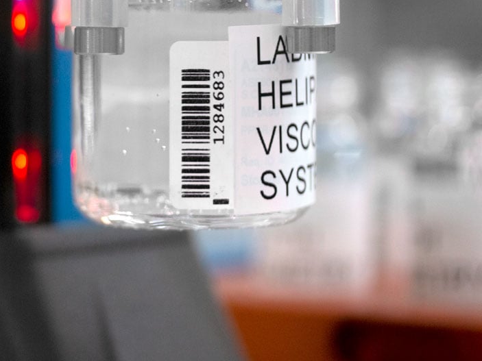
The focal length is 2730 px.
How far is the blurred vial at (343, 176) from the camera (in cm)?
124.1
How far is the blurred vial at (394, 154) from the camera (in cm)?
129.1
